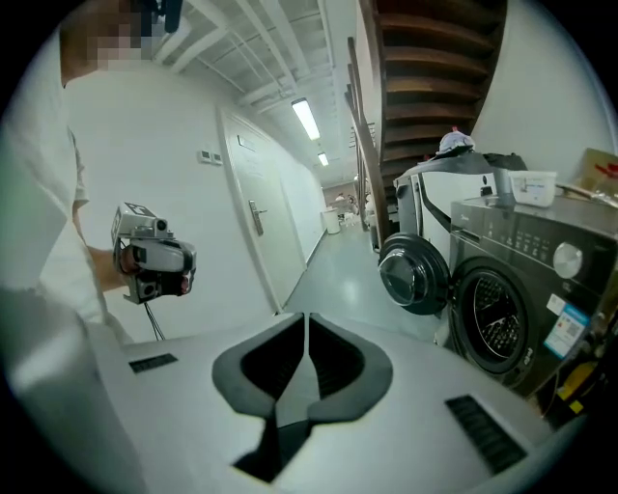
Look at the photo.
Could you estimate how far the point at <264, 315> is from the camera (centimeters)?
Roughly 114.7 centimeters from the viewpoint.
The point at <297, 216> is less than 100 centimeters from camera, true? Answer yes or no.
no
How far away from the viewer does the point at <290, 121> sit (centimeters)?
The point at <290, 121> sits about 216.7 centimeters away.
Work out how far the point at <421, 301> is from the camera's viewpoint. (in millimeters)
It's about 619 millimeters away.
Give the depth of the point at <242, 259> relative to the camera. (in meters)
Roughly 1.057 meters from the viewpoint.
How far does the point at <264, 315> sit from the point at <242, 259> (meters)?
0.518 meters
